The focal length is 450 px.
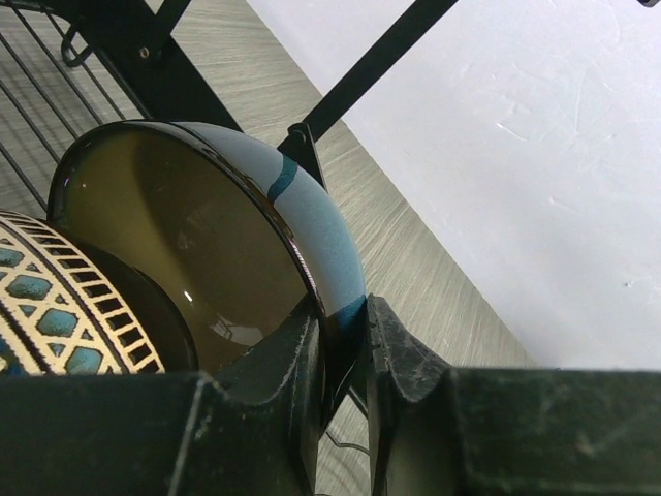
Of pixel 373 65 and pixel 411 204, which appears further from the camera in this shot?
pixel 411 204

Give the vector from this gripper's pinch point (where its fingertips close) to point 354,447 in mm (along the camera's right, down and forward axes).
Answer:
(11, 102, 119)

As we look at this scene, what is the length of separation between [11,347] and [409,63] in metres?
0.490

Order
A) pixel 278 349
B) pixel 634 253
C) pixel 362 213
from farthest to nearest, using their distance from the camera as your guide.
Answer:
1. pixel 634 253
2. pixel 362 213
3. pixel 278 349

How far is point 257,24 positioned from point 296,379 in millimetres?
510

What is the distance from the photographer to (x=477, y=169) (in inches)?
19.90

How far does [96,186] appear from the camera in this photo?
0.150 meters

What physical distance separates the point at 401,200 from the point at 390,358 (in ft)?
1.441

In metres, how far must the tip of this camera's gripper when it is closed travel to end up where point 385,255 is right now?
0.275

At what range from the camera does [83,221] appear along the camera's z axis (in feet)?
0.508

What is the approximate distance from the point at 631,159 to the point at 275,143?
1.195ft

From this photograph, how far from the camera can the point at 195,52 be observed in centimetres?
38.1

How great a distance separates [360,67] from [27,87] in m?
0.186

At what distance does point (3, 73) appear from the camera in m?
0.242

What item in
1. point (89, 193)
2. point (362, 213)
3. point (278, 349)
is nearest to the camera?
point (278, 349)

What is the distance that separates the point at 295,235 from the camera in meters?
0.113

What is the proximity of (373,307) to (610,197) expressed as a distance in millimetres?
456

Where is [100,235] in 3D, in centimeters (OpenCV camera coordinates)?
(-8.0, -0.4, 15.8)

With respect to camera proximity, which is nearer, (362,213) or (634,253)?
(362,213)

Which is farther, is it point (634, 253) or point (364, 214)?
point (634, 253)

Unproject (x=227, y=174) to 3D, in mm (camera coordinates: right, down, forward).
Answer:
(-26, -19, 115)

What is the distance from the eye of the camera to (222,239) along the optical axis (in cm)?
16.2

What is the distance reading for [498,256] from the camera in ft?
1.757

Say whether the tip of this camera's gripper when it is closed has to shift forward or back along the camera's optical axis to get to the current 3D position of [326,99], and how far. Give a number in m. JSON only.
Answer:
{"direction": "forward", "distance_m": 0.055}

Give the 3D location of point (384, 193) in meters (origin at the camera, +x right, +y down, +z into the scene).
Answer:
(0.061, -0.060, 0.496)

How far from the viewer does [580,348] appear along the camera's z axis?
546 millimetres

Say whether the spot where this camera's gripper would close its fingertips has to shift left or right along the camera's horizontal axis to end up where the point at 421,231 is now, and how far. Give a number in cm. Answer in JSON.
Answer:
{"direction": "right", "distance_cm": 10.1}
